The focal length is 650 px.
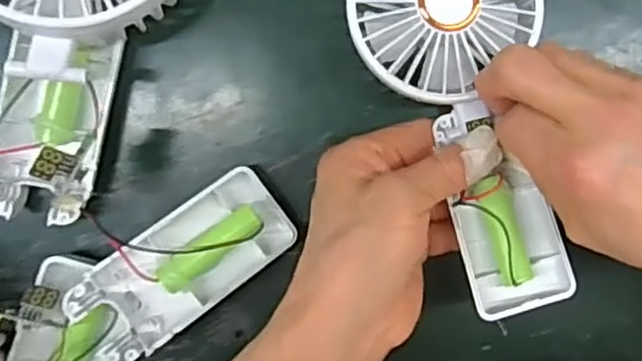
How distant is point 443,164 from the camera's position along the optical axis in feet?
0.89

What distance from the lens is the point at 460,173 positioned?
0.27m

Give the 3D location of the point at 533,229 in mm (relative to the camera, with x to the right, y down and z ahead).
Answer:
(99, 23, 296)

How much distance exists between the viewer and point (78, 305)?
0.32 metres

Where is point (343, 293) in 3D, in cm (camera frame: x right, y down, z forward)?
(1.1, 4.1, 25.8)

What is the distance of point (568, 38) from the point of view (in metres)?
0.32

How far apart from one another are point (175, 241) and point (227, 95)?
0.233 feet

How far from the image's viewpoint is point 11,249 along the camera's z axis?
34.7cm

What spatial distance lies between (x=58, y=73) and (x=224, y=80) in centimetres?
7.1

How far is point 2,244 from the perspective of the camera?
0.35m

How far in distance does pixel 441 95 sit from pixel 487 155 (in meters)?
0.03

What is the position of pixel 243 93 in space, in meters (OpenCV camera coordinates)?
(-0.035, -0.043, 0.329)

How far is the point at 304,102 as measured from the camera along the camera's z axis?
323 mm

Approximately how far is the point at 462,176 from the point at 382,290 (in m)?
0.06

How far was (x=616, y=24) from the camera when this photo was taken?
0.31 metres

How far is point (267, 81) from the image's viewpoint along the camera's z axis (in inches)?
12.84
